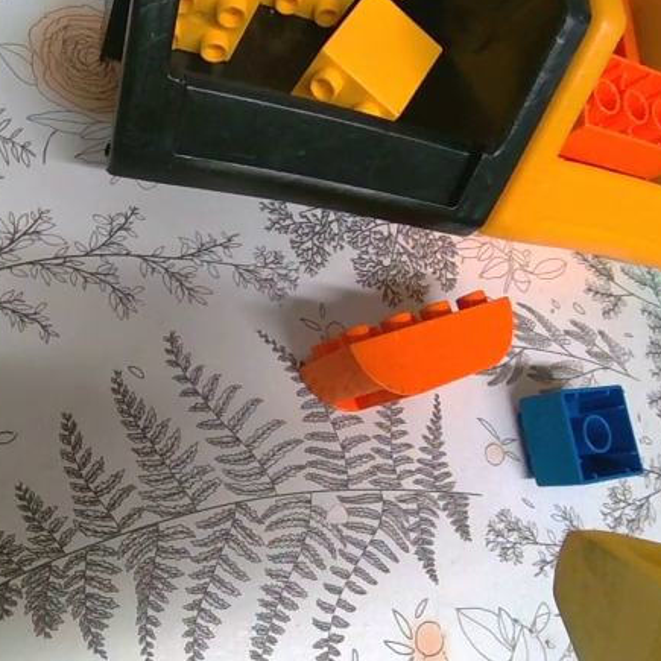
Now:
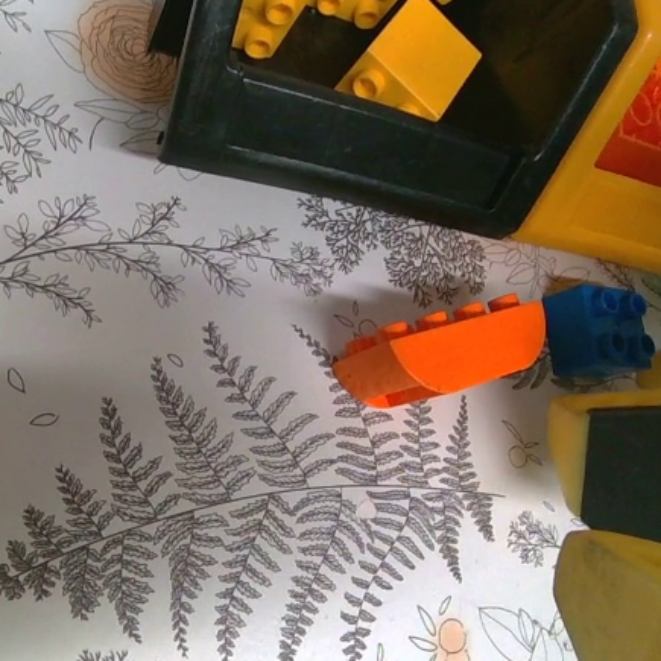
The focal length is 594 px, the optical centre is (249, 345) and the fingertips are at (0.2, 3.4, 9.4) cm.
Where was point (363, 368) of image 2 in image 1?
[330, 371]
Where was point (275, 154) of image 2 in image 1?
[226, 160]
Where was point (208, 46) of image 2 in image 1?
[147, 56]
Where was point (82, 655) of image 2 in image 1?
out of view
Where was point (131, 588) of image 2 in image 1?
[95, 604]
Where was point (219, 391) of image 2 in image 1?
[182, 401]
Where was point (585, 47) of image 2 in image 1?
[541, 38]
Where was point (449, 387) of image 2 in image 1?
[414, 389]
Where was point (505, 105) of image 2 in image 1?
[468, 99]
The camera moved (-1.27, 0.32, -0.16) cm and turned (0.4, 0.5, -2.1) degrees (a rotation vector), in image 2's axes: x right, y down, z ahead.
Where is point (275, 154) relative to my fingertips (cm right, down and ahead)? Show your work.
In image 1: (226, 160)
Lens distortion: small
Without the rotation = (226, 160) rotated by (-0.4, -0.5, 2.1) degrees = (228, 164)
Parallax in x = 228 − 275 = -47 px
Pixels from centre = 228 − 249 = -21 px
Depth = (focal length × move right − pixels from centre × move ahead) / parallax = (594 × (-1.27) − (-21) × (-0.16)) / (-47) = (-754.38 − 3.36) / (-47) = -757.74 / (-47) = 16.1 cm
Right of the camera = (x − centre x) × depth / focal length = (275 − 249) × 16.1 / 594 = 0.7 cm
Down from the camera = (y − centre y) × depth / focal length = (154 − 345) × 16.1 / 594 = -5.2 cm
From the fingertips = (right, down, depth) − fingertips = (0.7, -5.2, 16.1) − (0.2, 3.4, 9.4) = (0.5, -8.6, 6.7) cm
Between the fingers? no
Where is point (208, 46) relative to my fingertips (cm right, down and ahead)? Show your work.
In image 1: (147, 56)
Lens distortion: small
Without the rotation = (147, 56) rotated by (-0.4, -0.5, 2.1) degrees = (153, 57)
Parallax in x = 153 − 208 = -55 px
Pixels from centre = 153 − 249 = -96 px
Depth = (focal length × move right − pixels from centre × move ahead) / parallax = (594 × (-1.27) − (-96) × (-0.16)) / (-55) = (-754.38 − 15.36) / (-55) = -769.74 / (-55) = 14.0 cm
Right of the camera = (x − centre x) × depth / focal length = (208 − 249) × 14.0 / 594 = -1.0 cm
Down from the camera = (y − centre y) × depth / focal length = (46 − 345) × 14.0 / 594 = -7.0 cm
From the fingertips = (right, down, depth) − fingertips = (-1.0, -7.0, 14.0) − (0.2, 3.4, 9.4) = (-1.2, -10.4, 4.6) cm
Between the fingers? no
